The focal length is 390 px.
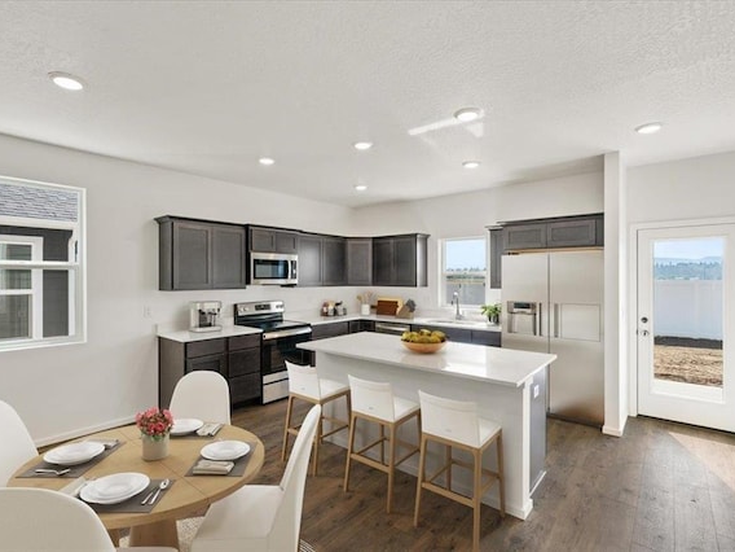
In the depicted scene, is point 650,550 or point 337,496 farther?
point 337,496

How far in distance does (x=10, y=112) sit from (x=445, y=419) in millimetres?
3669

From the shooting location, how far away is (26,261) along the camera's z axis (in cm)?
348

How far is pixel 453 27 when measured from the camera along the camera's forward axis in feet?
6.15

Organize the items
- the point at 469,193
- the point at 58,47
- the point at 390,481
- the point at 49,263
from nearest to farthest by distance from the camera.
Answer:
the point at 58,47
the point at 390,481
the point at 49,263
the point at 469,193

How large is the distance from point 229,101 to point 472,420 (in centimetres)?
256

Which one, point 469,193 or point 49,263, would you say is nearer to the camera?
point 49,263

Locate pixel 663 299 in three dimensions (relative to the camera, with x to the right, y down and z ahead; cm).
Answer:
(311, 25, 422)

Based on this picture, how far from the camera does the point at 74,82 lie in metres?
2.33

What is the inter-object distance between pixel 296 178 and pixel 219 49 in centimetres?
272

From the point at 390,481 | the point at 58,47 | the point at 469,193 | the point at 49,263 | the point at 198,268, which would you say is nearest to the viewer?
the point at 58,47

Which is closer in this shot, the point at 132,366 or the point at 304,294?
the point at 132,366

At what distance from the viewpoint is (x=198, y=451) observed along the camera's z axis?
6.22 ft

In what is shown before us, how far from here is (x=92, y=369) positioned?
3780 millimetres

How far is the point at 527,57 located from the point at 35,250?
426 cm

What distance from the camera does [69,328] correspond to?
373 centimetres

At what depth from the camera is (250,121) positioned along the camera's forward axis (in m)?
2.99

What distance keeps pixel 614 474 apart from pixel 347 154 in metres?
3.50

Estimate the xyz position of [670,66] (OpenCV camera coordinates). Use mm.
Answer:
(1695, -1170, 2245)

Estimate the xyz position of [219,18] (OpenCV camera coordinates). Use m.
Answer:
(-0.68, -1.18, 1.79)

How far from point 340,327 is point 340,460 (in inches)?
105

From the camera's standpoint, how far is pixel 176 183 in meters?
4.46

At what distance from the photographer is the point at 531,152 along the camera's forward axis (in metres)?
3.79
